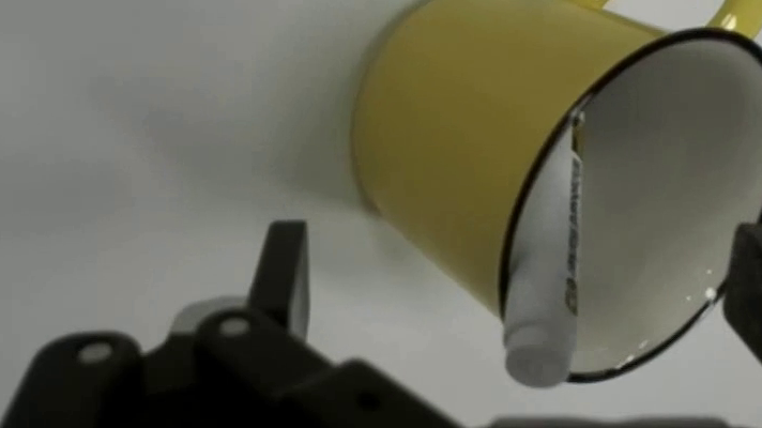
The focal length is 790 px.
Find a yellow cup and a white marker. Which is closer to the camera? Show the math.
Yellow cup: pixel (502, 59), depth ≈ 19.1 cm
White marker: pixel (539, 291), depth ≈ 16.3 cm
Compare the depths: 16.3 < 19.1
Answer: white marker
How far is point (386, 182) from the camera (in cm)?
22.2
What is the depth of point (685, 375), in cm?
40.9
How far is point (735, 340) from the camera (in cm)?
42.4
